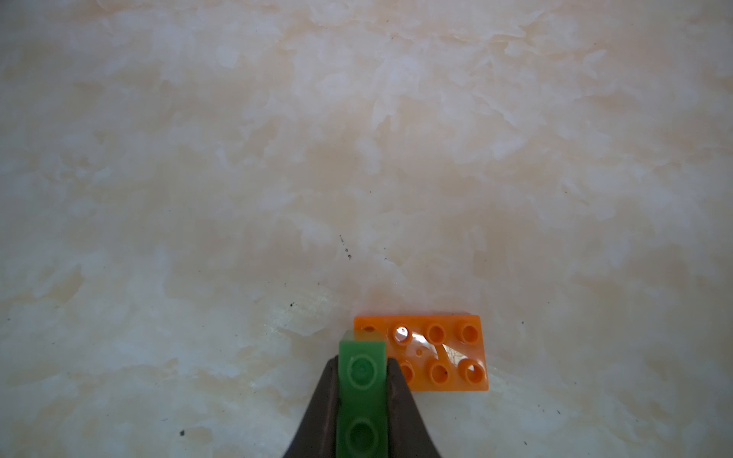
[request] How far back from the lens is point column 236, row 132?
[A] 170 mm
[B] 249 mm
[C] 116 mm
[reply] [A] 170 mm
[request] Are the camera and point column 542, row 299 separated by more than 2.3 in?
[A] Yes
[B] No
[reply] [A] Yes
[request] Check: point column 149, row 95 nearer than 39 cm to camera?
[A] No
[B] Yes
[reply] [B] Yes
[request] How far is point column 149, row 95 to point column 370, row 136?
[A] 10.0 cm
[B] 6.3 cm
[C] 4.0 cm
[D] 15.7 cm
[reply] [D] 15.7 cm
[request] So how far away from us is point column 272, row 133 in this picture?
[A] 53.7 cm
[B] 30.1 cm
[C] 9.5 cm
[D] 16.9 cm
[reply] [D] 16.9 cm
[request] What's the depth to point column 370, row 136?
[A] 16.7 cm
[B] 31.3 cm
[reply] [A] 16.7 cm
